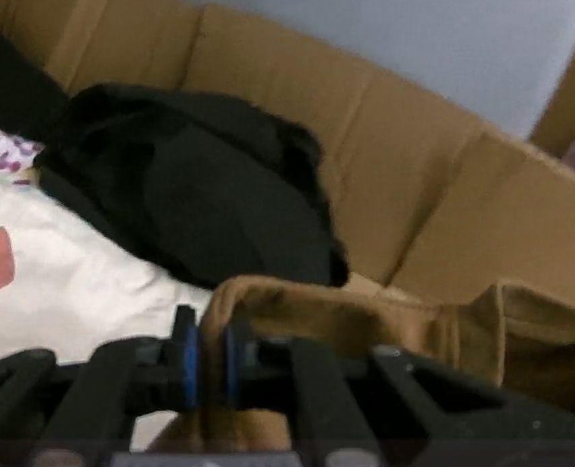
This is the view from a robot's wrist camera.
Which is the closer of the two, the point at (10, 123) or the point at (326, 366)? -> the point at (326, 366)
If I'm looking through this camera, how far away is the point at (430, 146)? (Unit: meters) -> approx. 0.480 m
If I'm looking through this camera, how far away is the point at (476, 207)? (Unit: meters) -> approx. 0.489 m
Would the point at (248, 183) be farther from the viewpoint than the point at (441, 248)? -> no
